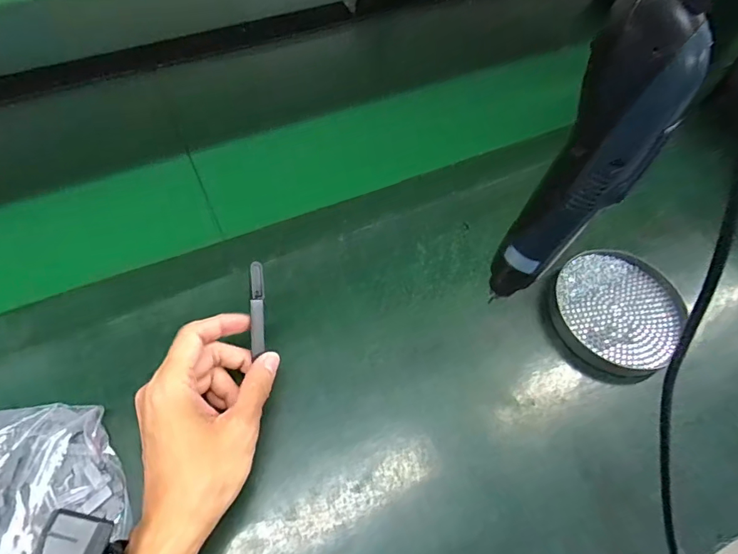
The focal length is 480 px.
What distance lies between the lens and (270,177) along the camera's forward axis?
679 millimetres

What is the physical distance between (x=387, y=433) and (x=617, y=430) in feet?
0.608

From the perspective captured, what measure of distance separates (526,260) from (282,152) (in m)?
0.467

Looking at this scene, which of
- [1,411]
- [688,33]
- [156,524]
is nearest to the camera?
[688,33]

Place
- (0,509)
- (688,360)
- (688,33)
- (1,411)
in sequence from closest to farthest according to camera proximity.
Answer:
(688,33) → (0,509) → (1,411) → (688,360)

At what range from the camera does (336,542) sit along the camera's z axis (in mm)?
328

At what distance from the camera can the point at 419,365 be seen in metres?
0.401

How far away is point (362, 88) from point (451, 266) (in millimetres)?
416

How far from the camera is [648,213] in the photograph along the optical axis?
0.435 m

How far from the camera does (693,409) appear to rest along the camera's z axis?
39.3 cm

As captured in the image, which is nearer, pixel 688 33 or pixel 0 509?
pixel 688 33

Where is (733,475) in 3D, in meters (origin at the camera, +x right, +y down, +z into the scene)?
(0.281, 0.153, 0.380)

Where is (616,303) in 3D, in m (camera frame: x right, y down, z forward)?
(0.221, 0.024, 0.435)

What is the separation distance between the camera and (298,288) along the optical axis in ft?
1.388

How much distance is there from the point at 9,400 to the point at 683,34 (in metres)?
0.460

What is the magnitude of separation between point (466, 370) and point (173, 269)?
0.272 metres

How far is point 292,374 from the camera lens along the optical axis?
380 mm

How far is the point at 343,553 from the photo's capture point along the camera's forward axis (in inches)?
12.81

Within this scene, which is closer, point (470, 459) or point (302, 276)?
point (470, 459)

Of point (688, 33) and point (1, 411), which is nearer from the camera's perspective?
point (688, 33)

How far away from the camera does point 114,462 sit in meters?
0.338

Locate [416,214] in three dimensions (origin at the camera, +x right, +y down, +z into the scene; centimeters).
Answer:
(4.6, -6.2, 47.4)

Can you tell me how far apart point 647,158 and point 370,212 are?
287mm
